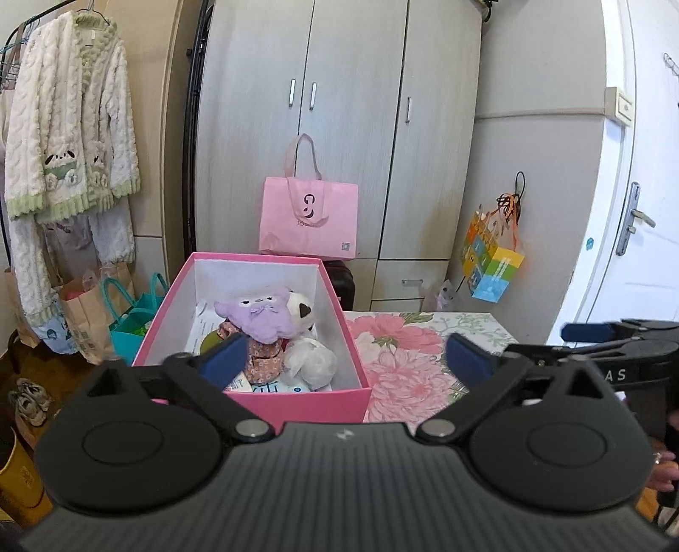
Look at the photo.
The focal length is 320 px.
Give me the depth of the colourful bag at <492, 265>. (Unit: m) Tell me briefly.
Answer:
0.881 m from the camera.
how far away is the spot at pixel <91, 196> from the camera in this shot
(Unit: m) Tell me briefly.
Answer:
About 0.727 m.
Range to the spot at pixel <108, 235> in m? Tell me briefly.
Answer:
That's 0.958 m.
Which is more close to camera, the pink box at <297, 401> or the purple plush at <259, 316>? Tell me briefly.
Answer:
The pink box is nearer the lens.
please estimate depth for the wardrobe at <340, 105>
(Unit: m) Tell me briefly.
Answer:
Somewhere near 0.994 m.
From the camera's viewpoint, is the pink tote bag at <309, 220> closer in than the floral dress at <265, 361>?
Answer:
Nope
